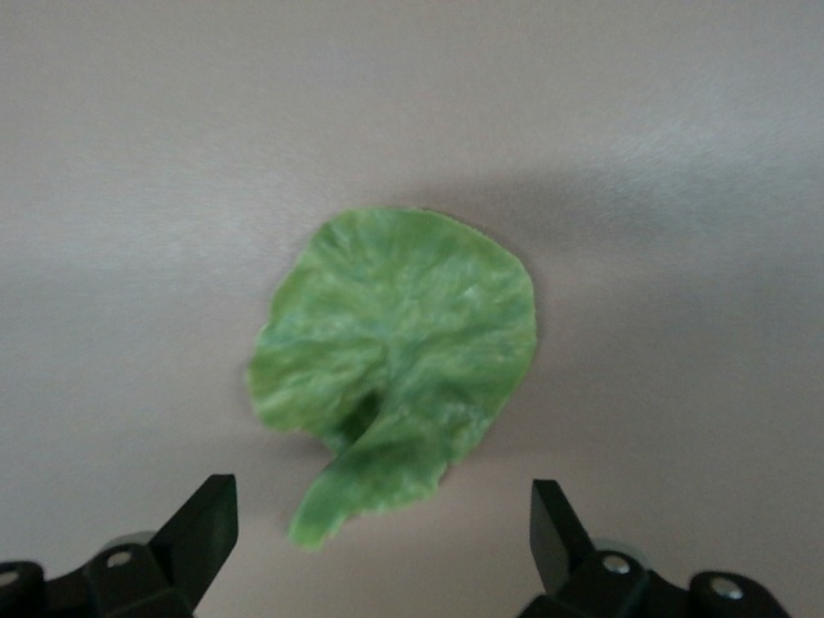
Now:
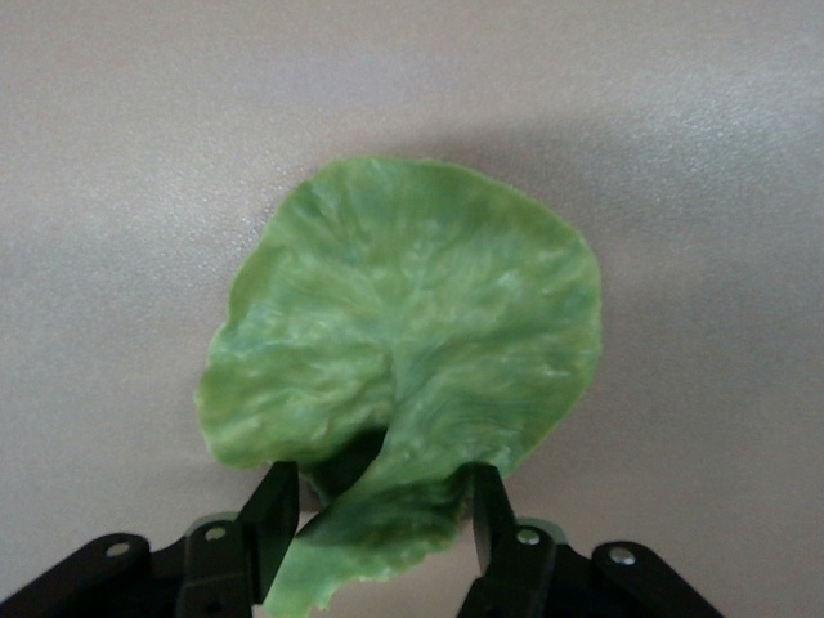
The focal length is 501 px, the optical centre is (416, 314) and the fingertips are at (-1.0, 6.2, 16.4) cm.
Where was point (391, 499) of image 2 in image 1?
[386, 451]
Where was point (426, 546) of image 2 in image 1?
[412, 490]
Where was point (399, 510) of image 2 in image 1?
[392, 460]
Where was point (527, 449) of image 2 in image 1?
[488, 417]
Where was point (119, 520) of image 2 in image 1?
[181, 470]
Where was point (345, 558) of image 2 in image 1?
[352, 495]
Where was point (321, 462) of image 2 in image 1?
[336, 423]
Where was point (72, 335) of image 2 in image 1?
[153, 331]
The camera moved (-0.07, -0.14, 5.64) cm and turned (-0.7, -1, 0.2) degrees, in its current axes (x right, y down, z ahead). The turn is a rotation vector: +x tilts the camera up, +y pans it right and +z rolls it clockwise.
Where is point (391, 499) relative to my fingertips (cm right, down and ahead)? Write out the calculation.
In image 1: (386, 451)
Lens distortion: small
Without the rotation = (386, 451) rotated by (0.7, 1, -0.2) degrees = (395, 444)
Shift in y = 444 − 499 = -55 px
Pixels from centre = 444 − 314 = 130 px
Depth = (focal length × move down − pixels from centre × move ahead) / shift = (501 × (-0.14) − 130 × 5.64) / (-55) = (-70.14 − 733.2) / (-55) = -803.34 / (-55) = 14.6 cm
Right of the camera = (x − centre x) × depth / focal length = (391 − 416) × 14.6 / 501 = -0.7 cm
Down from the camera = (y − centre y) × depth / focal length = (499 − 314) × 14.6 / 501 = 5.4 cm
From the fingertips = (right, down, depth) − fingertips = (-0.7, 5.4, 14.6) − (-1.0, 6.2, 16.4) = (0.3, -0.8, -1.8) cm
Would the fingertips close on that exact spot? yes
